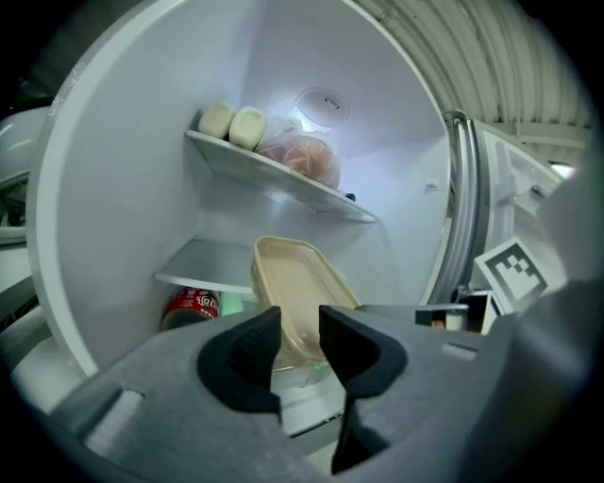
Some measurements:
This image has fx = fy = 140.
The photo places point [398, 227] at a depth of 281 millimeters.
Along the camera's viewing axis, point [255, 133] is 156 millimeters out.
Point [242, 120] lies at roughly 142 millimeters from the camera.
